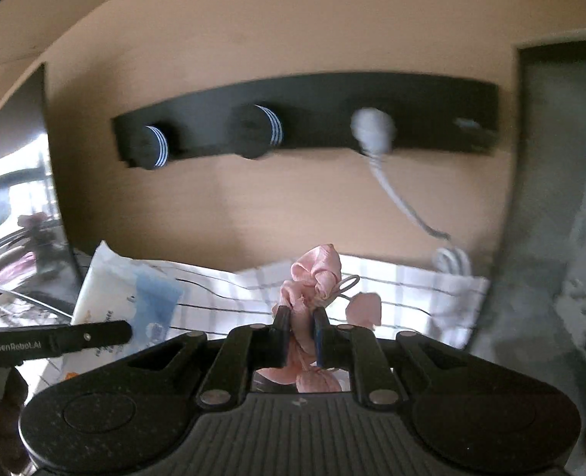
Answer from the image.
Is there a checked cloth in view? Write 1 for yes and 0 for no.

1

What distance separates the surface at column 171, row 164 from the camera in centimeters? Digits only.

35.9

